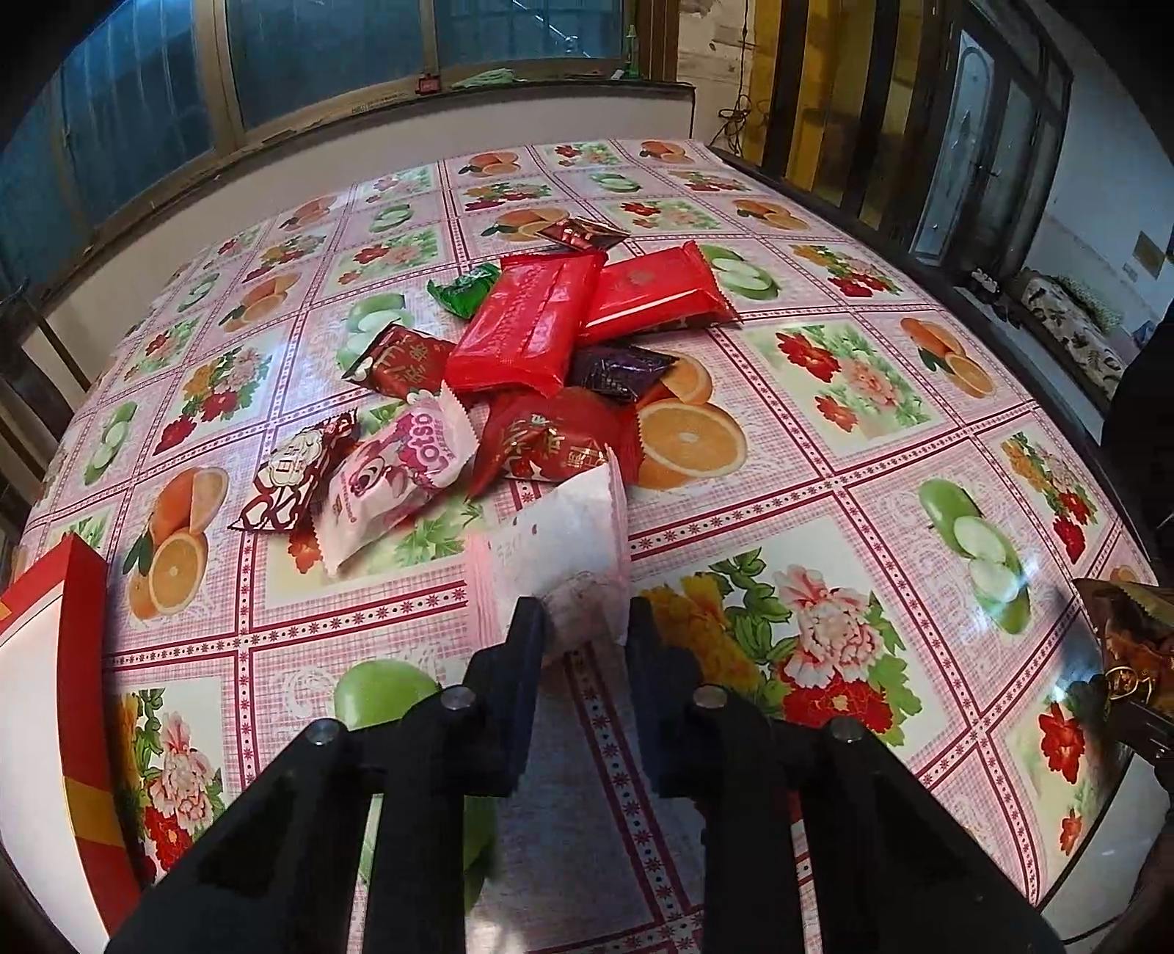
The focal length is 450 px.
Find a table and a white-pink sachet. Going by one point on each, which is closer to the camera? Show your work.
Table: at (844, 469), depth ≈ 17.6 cm
White-pink sachet: at (558, 542), depth ≈ 11.8 cm
Depths: 11.8 < 17.6
Closer to the camera: white-pink sachet
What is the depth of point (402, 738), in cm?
6.3
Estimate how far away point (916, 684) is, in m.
0.115
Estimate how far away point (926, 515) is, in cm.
16.0
